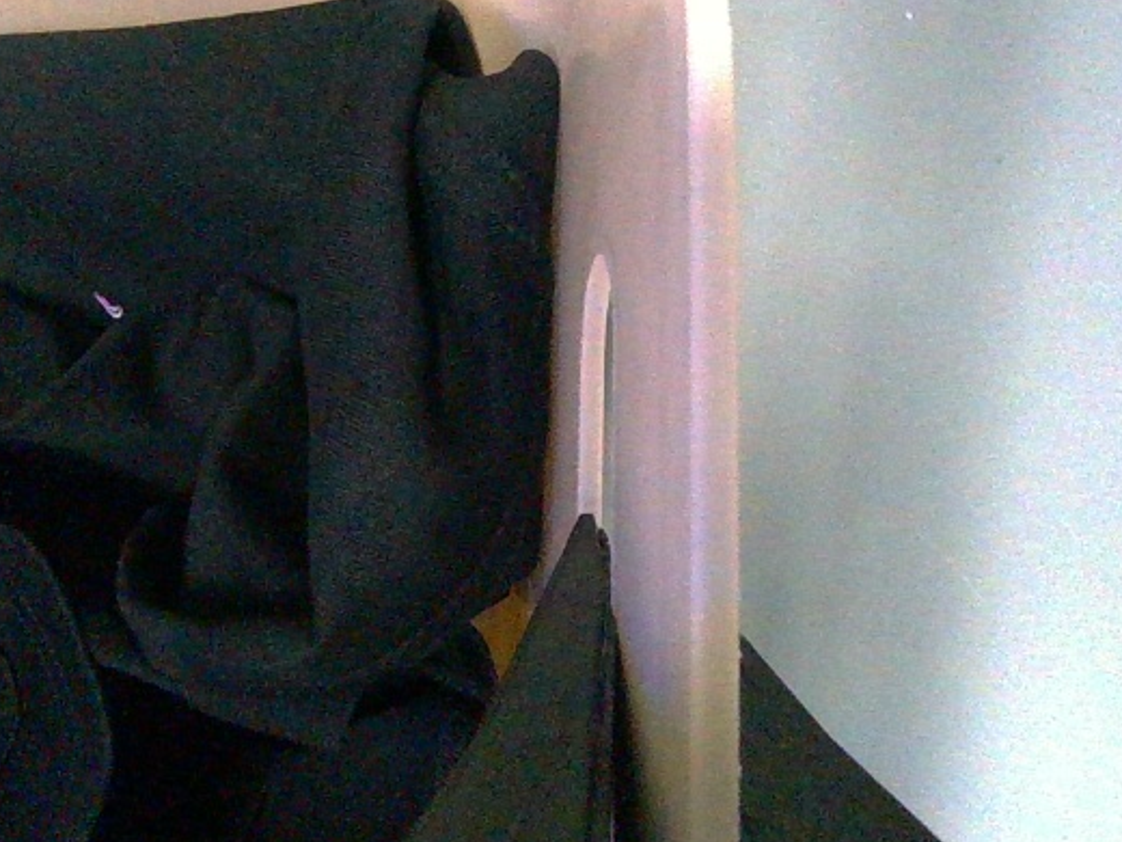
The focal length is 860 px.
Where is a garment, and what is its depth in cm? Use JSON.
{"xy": [188, 294], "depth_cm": 21.0}
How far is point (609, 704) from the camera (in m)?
0.073
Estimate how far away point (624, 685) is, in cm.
8.3
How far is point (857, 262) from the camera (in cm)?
35.1
